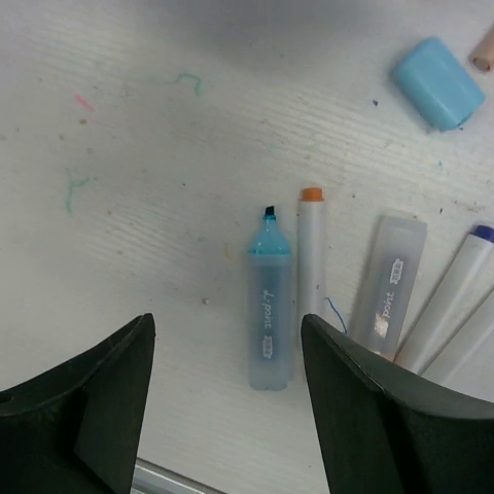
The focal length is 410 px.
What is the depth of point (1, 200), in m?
0.24
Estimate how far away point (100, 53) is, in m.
0.22
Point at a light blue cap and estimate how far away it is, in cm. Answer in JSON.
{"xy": [429, 74], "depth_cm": 18.8}
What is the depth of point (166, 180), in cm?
22.7
